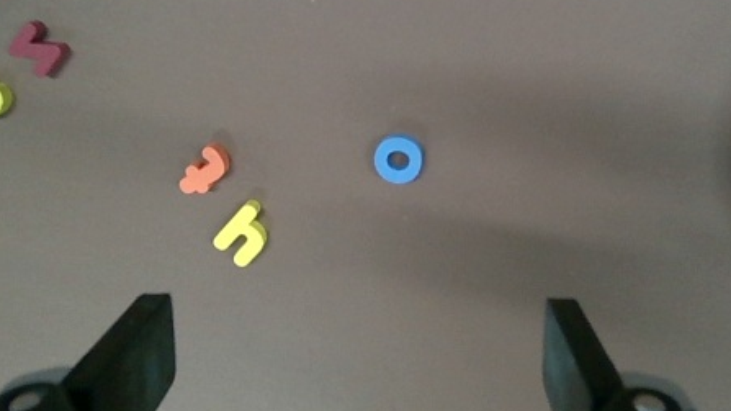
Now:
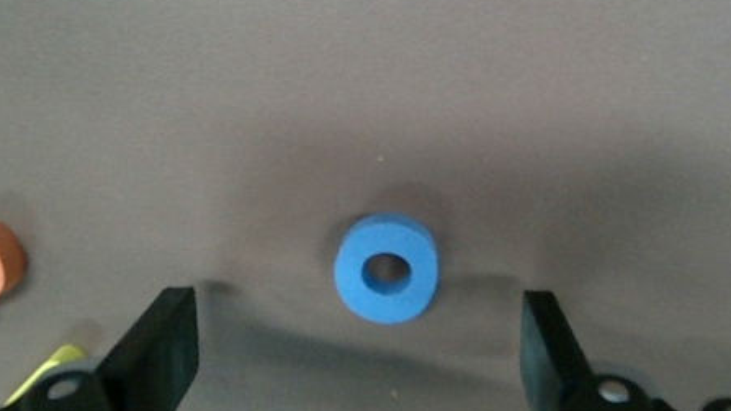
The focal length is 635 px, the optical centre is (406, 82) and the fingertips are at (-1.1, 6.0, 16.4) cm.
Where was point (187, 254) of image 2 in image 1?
[306, 155]
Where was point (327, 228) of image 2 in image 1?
[370, 142]
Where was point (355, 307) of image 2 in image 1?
[385, 176]
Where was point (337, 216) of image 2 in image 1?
[374, 136]
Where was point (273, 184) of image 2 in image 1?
[344, 121]
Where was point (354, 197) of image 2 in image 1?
[381, 127]
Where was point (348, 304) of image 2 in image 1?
[381, 175]
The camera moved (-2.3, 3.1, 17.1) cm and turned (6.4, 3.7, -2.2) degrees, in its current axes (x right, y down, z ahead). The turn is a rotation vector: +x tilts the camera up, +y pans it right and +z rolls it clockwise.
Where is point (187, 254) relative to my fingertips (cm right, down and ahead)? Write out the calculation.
Match in image 1: (306, 155)
Lens distortion: small
With the camera's turn undone = (306, 155) rotated by (-6.4, -3.7, 2.2) degrees = (257, 225)
Disparity in x = 257 − 187 = 70 px
Pixels from centre = 257 − 406 = -149 px
Depth = (focal length × move right − pixels from centre × move ahead) / disparity = (635 × (-2.3) − (-149) × 17.1) / 70 = (-1460.5 − (-2547.9)) / 70 = 1087.4 / 70 = 15.5 cm
Right of the camera = (x − centre x) × depth / focal length = (187 − 406) × 15.5 / 635 = -5.3 cm
Down from the camera = (y − centre y) × depth / focal length = (254 − 82) × 15.5 / 635 = 4.2 cm
From the fingertips = (right, down, depth) − fingertips = (-5.3, 4.2, 15.5) − (-1.1, 6.0, 16.4) = (-4.2, -1.8, -0.9) cm
Between the fingers? no
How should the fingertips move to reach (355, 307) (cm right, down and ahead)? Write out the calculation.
Match in image 1: (385, 176)
Lens distortion: small
With the camera's turn undone = (385, 176) rotated by (-6.4, -3.7, 2.2) degrees = (338, 249)
Disparity in y = 249 − 307 = -58 px
Pixels from centre = 249 − 82 = 167 px
Depth = (focal length × move down − pixels from centre × move ahead) / disparity = (635 × 3.1 − 167 × 17.1) / (-58) = (1968.5 − 2855.7) / (-58) = -887.2 / (-58) = 15.3 cm
Right of the camera = (x − centre x) × depth / focal length = (355 − 406) × 15.3 / 635 = -1.2 cm
Down from the camera = (y − centre y) × depth / focal length = (307 − 82) × 15.3 / 635 = 5.4 cm
From the fingertips = (right, down, depth) − fingertips = (-1.2, 5.4, 15.3) − (-1.1, 6.0, 16.4) = (-0.1, -0.6, -1.1) cm
Between the fingers? yes
